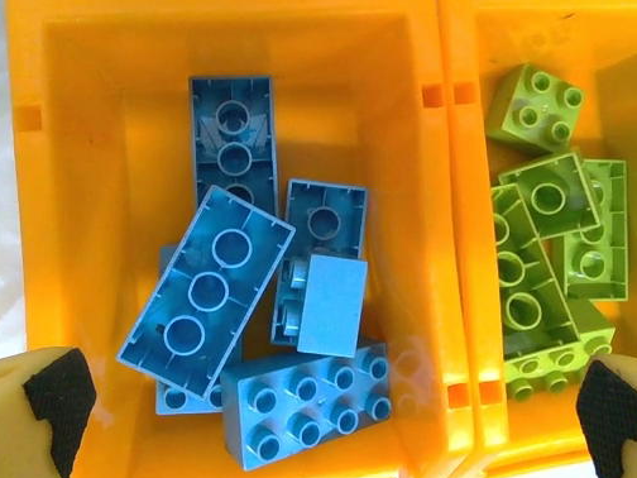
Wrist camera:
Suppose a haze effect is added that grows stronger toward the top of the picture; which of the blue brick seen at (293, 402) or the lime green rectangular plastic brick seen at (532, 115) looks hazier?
The lime green rectangular plastic brick.
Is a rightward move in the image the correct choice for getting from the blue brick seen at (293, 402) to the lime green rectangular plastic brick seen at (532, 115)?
Yes.
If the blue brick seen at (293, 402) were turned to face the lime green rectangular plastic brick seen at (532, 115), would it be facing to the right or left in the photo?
Right.
